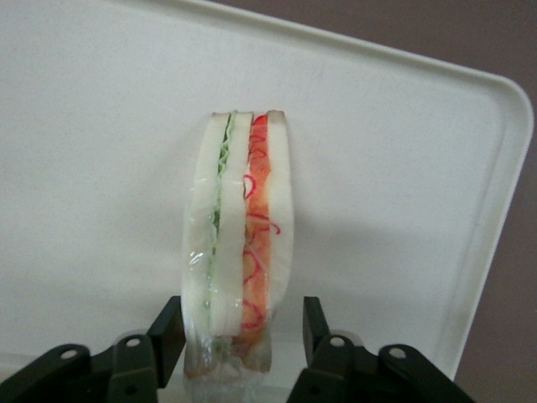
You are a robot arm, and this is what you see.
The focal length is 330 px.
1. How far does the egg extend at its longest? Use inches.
Not in the image.
